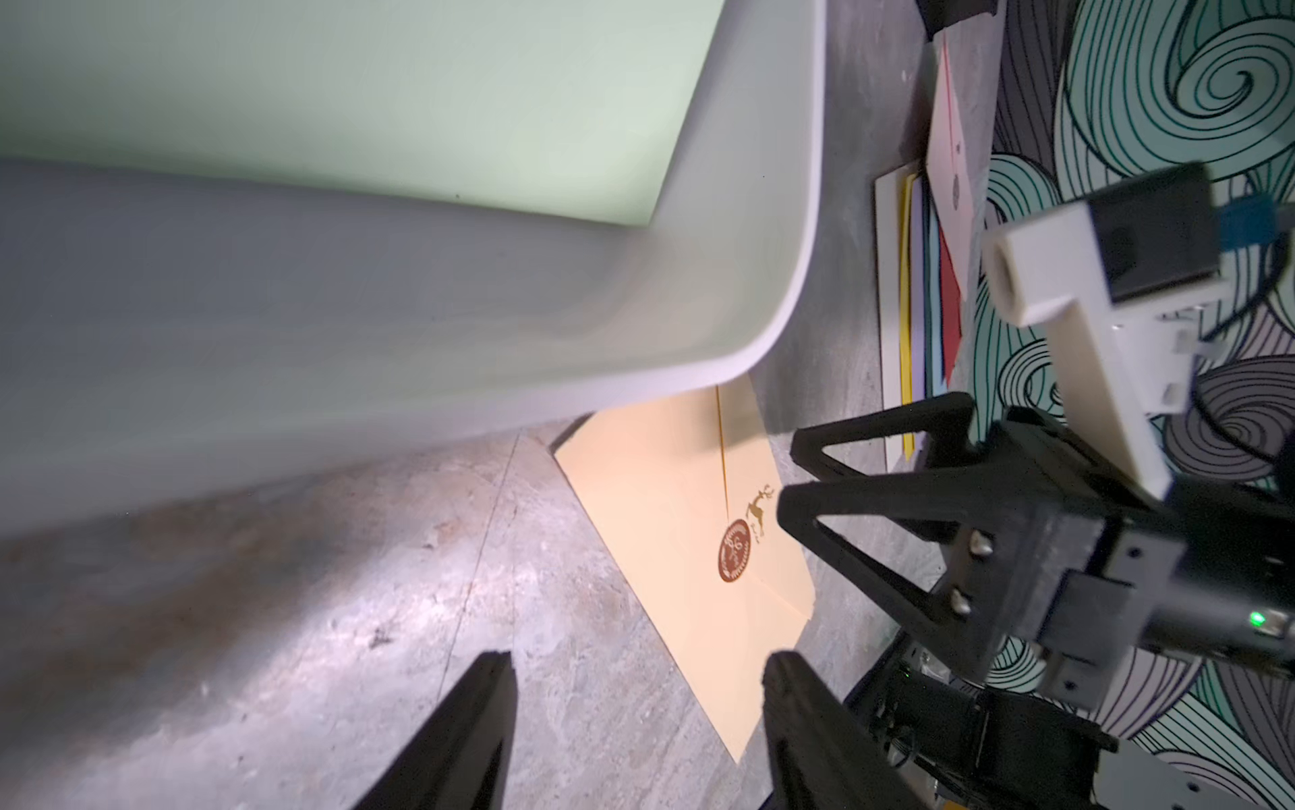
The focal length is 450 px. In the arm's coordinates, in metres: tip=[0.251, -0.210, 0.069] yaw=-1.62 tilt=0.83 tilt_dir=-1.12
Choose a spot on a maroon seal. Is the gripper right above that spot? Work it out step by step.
Maroon seal: pixel (735, 547)
Spot straight below the gripper: (495, 569)
Error right in the image ≈ 0.133 m
Error up in the image ≈ -0.030 m (measured in the arm's xy plane; from this camera angle, the point appears above the landing spot)
Image right, in the arm's axes = (cos(yaw), sin(yaw)) = (cos(-1.62), sin(-1.62)) = (-0.049, -0.999)
Image up, in the arm's axes = (-sin(yaw), cos(yaw)) = (0.999, -0.049)
Move = error right * image right + error up * image up = 0.133 * (-0.049, -0.999) + (-0.030) * (0.999, -0.049) = (-0.036, -0.131) m
Target = tip + move = (0.251, -0.210) + (-0.036, -0.131) = (0.215, -0.341) m
Distance to move = sqrt((-0.036)^2 + (-0.131)^2) = 0.136 m
Lined up (within 0.02 m)? 0.136 >= 0.02, so no
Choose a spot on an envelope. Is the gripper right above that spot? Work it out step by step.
Envelope: pixel (668, 465)
Spot straight below the gripper: (495, 569)
Error right in the image ≈ 0.078 m
Error up in the image ≈ 0.019 m
Image right, in the arm's axes = (cos(yaw), sin(yaw)) = (cos(-1.62), sin(-1.62)) = (-0.049, -0.999)
Image up, in the arm's axes = (-sin(yaw), cos(yaw)) = (0.999, -0.049)
Move = error right * image right + error up * image up = 0.078 * (-0.049, -0.999) + 0.019 * (0.999, -0.049) = (0.015, -0.079) m
Target = tip + move = (0.251, -0.210) + (0.015, -0.079) = (0.266, -0.289) m
Distance to move = sqrt(0.015^2 + (-0.079)^2) = 0.080 m
Lined up (within 0.02 m)? 0.080 >= 0.02, so no
